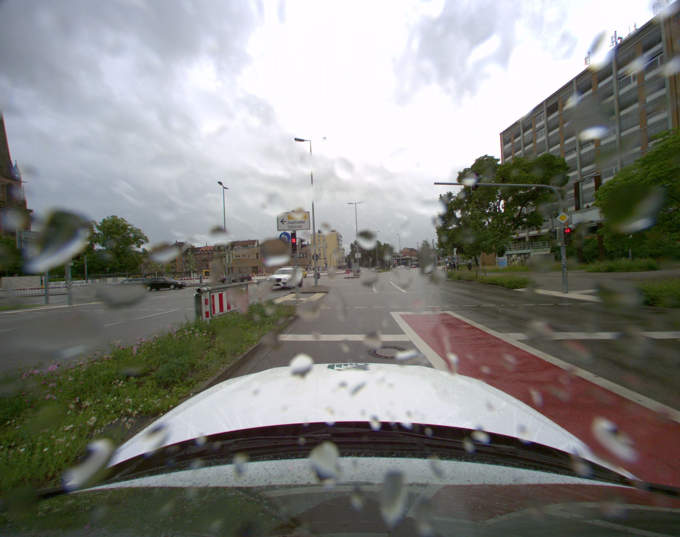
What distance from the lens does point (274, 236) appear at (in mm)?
13112

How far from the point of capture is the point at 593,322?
21.2ft

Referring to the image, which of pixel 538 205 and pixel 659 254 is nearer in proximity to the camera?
pixel 659 254

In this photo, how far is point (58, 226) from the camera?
69.7 m

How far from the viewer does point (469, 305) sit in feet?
32.0

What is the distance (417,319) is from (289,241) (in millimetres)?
8187

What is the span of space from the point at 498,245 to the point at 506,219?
4118 mm

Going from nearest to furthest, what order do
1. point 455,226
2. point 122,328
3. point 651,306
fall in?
point 122,328 → point 651,306 → point 455,226

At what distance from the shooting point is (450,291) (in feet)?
50.3

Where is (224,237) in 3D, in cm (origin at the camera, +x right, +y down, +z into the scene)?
(-1494, -363, 3175)

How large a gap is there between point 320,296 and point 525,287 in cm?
1250

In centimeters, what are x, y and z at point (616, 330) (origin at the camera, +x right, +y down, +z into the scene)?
(597, 138, 559)

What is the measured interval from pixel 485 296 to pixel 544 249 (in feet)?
87.5

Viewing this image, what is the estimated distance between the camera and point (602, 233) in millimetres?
14431

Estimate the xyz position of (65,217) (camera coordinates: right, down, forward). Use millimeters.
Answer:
(-77141, -13561, 70294)

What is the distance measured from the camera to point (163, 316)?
887 cm

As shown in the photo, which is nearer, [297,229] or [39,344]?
[39,344]

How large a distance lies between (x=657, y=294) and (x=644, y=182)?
23.6 ft

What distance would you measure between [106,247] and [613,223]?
101 meters

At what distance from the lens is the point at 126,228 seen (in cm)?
7763

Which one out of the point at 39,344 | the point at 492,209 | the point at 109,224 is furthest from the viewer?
the point at 109,224

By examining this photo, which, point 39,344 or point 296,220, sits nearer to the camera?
point 39,344

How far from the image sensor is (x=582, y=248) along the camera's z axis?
31.9m
